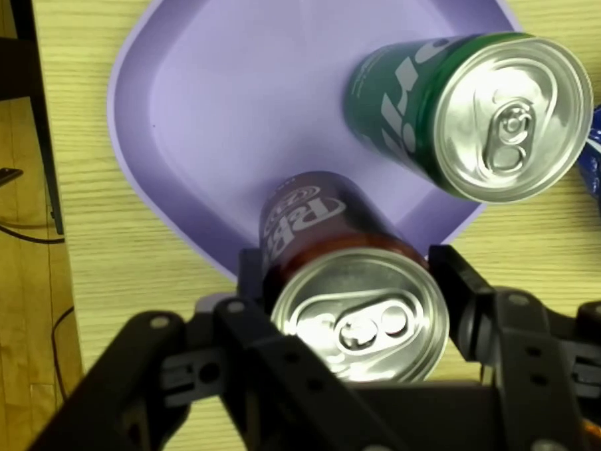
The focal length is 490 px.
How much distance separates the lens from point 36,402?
111.9 centimetres

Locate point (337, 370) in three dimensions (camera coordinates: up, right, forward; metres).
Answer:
(-0.042, 0.010, 0.142)

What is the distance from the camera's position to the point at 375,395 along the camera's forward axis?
9.7 centimetres

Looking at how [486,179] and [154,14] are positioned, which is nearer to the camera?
[486,179]

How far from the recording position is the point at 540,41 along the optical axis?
0.155m

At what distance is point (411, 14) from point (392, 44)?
28 millimetres

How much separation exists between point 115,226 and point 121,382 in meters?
0.183

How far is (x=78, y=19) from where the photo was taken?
227mm

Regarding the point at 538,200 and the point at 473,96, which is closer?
the point at 473,96

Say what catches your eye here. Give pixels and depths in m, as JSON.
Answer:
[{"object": "lilac square tray", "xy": [227, 122], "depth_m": 0.252}]

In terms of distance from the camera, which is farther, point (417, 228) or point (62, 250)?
point (62, 250)

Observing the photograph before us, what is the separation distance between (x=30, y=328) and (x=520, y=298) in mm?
1159

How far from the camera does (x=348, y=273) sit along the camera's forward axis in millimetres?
136

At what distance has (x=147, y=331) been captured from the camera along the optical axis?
10.9 cm

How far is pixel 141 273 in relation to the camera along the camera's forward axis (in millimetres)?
272

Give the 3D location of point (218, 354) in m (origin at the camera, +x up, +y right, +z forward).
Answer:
(-0.031, -0.020, 0.116)

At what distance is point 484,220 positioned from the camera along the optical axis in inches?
11.58

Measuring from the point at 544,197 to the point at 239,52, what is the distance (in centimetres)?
19.2
